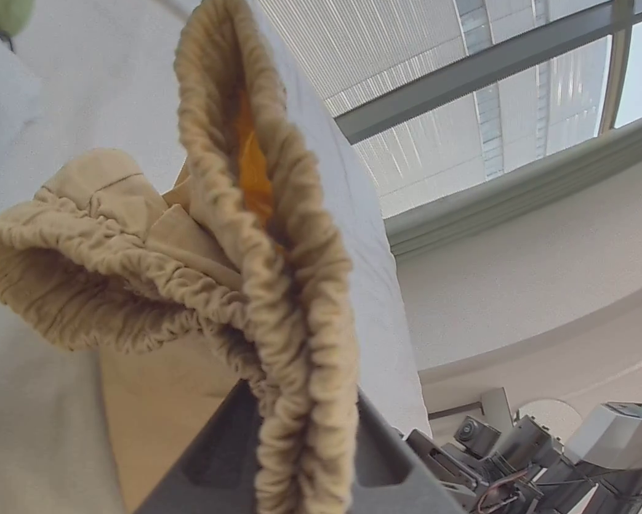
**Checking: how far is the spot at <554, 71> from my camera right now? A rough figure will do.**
1.2 metres

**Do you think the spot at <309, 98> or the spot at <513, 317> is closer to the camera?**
the spot at <309, 98>

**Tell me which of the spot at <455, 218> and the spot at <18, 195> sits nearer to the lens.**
the spot at <18, 195>

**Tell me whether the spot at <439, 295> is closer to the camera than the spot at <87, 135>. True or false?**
false

